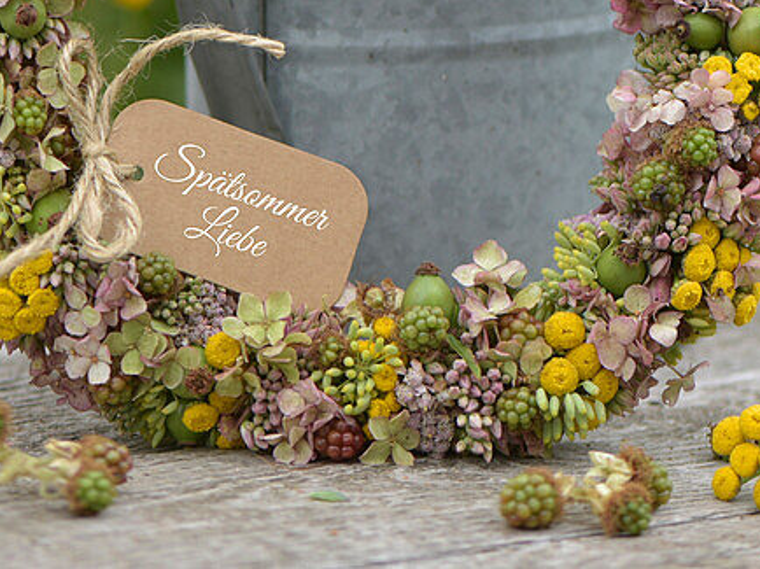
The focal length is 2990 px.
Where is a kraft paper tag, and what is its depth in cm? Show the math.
Position in the image: (240, 203)
Edges: (111, 135), (352, 263)
Span in pixels = √((352 - 111)² + (263 - 135)²) = 273 px
Physical span ≈ 7.2 cm
Distance = focal length × physical span / span in pixels = 2990 × 7.2 / 273 = 78.9 cm
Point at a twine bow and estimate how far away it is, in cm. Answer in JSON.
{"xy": [84, 200], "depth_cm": 75.4}
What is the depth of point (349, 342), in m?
0.769
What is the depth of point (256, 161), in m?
0.784
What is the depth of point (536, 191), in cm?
84.4
